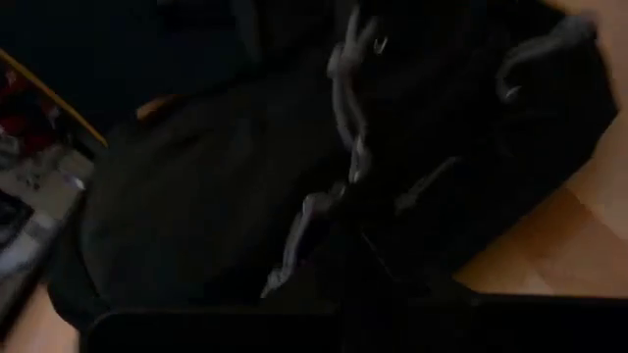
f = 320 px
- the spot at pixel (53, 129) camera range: 98.9 in
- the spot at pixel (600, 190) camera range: 7.8 in
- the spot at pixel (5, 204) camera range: 115.5 in
